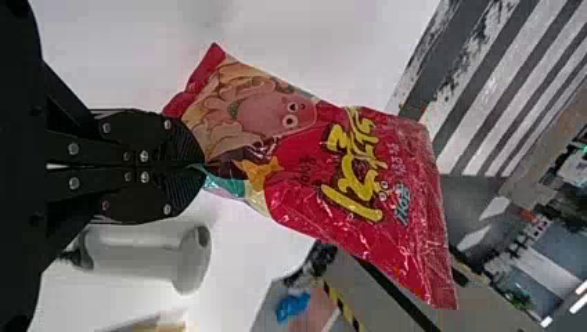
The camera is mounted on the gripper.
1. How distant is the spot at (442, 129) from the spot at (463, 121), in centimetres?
33.6
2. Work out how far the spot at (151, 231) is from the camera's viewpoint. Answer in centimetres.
39.0
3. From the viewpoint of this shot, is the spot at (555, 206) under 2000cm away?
yes
